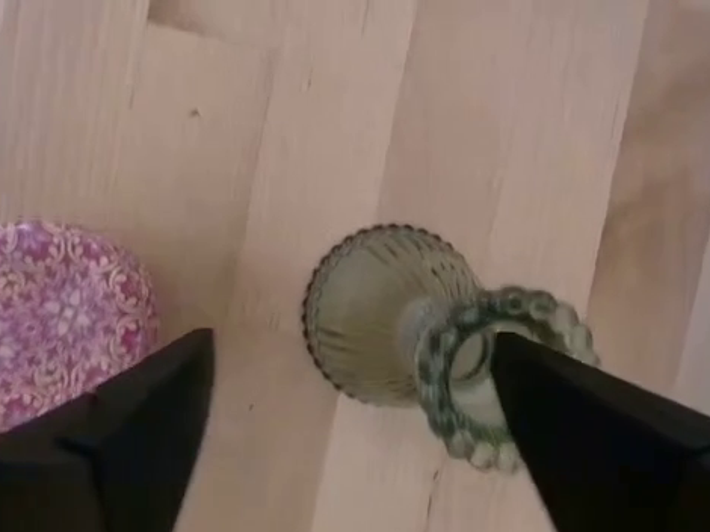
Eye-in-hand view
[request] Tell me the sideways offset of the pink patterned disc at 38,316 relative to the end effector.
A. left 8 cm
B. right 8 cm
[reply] A
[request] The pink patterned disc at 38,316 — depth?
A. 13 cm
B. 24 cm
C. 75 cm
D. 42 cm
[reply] A
